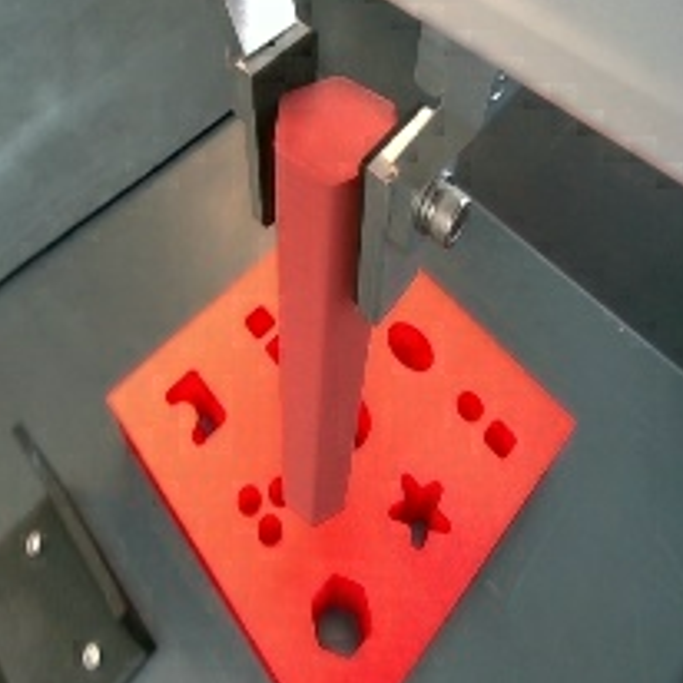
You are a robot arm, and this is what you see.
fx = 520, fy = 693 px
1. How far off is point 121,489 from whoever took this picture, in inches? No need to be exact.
15 inches.
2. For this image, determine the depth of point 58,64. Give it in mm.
464 millimeters.
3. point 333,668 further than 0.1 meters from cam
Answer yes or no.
Yes.
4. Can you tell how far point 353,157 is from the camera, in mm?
121 millimeters.
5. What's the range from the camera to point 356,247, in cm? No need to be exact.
13 centimeters.
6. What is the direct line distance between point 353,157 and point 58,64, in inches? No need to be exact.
18 inches.
